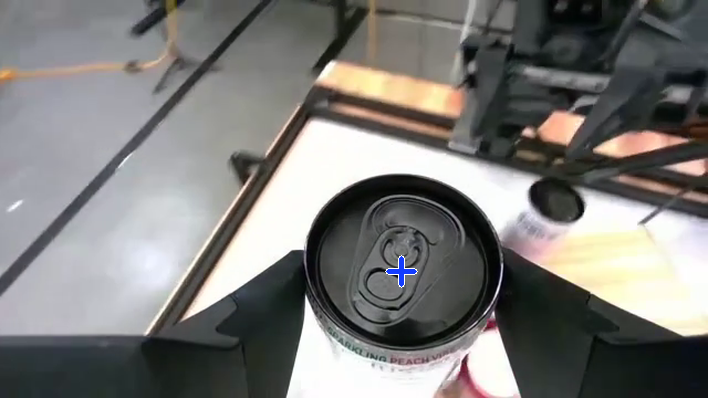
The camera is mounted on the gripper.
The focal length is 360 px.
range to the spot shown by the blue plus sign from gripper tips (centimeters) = 1.3
